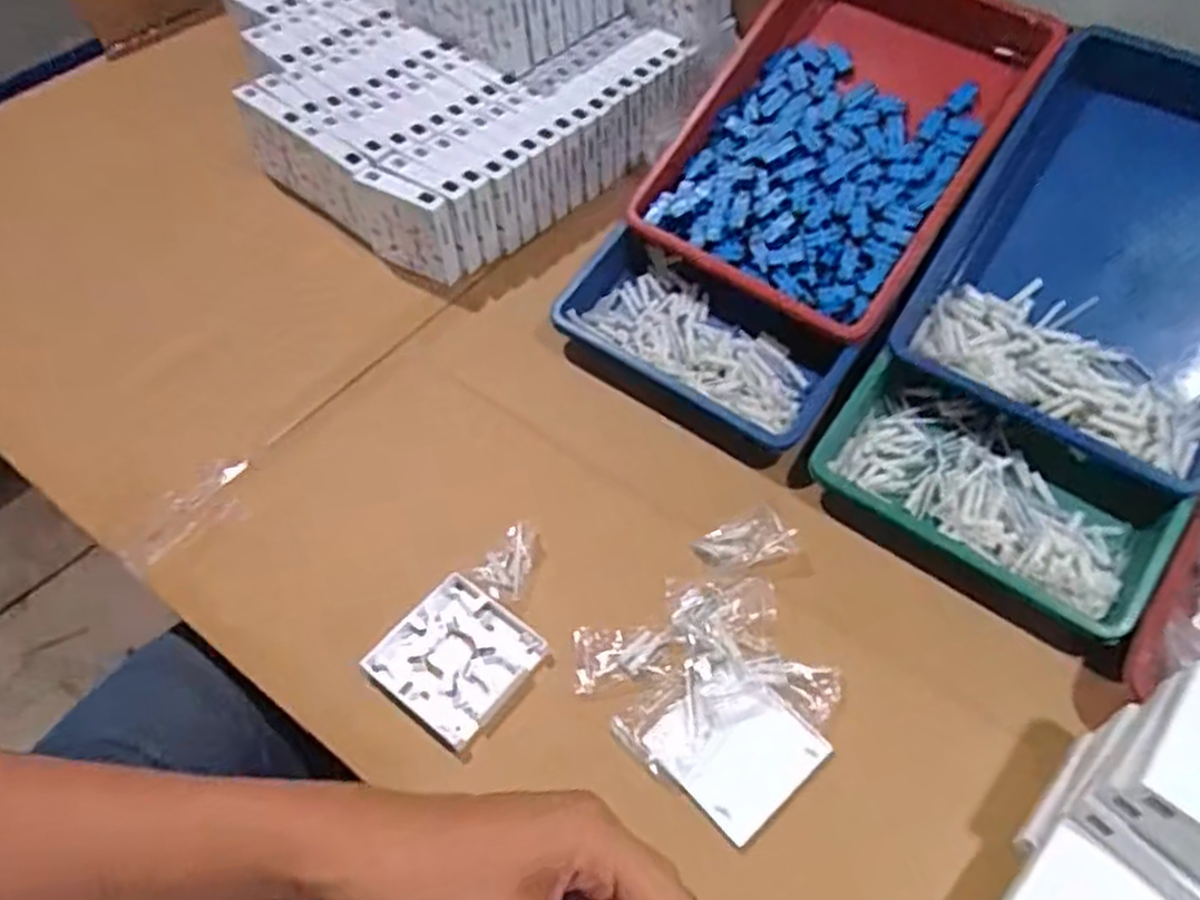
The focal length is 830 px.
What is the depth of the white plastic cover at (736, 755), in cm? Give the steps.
Edges: (677, 700), (787, 803)
Real size ≈ 9.4 cm
Apparent size = √((787 - 677)² + (803 - 700)²) = 151 px
Distance = focal length × real size / apparent size = 830 × 9.4 / 151 = 51.7 cm
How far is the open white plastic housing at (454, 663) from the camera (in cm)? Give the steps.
Edges: (502, 604), (407, 714)
Real size ≈ 9.5 cm
Apparent size = √((502 - 407)² + (714 - 604)²) = 145 px
Distance = focal length × real size / apparent size = 830 × 9.5 / 145 = 54.4 cm
